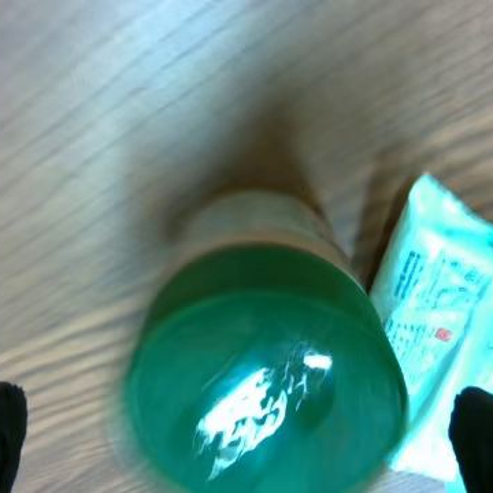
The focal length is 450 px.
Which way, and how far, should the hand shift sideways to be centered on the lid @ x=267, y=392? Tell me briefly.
Roughly 0.5 cm to the right.
